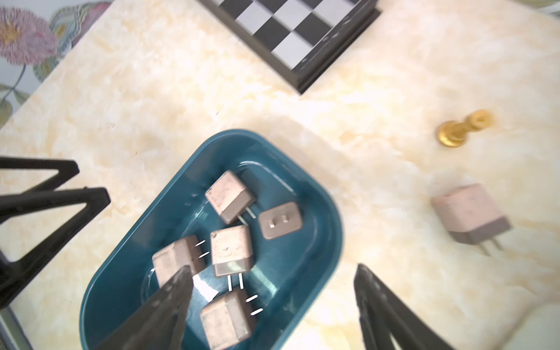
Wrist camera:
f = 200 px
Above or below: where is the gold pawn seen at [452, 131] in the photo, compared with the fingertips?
Above

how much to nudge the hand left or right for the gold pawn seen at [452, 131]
Right: 195 mm

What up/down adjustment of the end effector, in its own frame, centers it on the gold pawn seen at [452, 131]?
Up: 28 mm

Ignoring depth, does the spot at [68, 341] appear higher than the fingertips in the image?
No

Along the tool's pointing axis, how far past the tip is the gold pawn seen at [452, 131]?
About 152 mm

